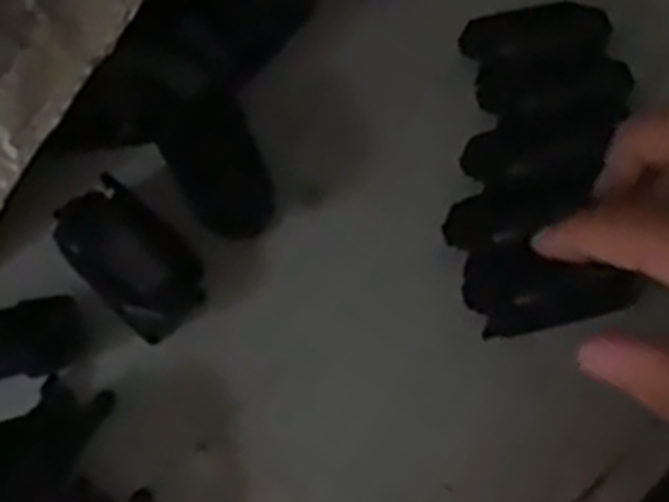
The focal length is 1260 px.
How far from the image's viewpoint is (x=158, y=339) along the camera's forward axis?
374 millimetres

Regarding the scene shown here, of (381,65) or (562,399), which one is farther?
(381,65)

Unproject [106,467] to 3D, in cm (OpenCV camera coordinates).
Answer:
(-6.2, 5.9, 35.0)

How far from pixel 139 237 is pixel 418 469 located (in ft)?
0.356

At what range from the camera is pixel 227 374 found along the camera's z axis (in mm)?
368

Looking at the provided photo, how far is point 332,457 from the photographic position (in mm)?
356

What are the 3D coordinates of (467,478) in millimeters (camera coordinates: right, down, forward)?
(37, 63, 350)

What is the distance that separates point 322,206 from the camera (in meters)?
0.389

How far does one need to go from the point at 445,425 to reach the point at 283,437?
0.150 feet

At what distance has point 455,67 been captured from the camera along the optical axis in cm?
41.7

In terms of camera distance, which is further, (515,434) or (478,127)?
(478,127)

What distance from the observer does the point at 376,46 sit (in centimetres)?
42.1

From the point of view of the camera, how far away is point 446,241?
0.379 metres

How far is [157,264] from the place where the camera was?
0.379 metres

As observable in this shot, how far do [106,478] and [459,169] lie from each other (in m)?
0.140

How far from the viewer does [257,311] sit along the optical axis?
0.377 meters

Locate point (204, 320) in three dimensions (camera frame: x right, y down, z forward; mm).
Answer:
(-38, 20, 376)

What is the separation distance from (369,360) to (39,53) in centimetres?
13.8

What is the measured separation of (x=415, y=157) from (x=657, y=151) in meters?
0.087

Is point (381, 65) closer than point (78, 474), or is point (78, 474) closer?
point (78, 474)

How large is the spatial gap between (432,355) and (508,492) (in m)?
0.045
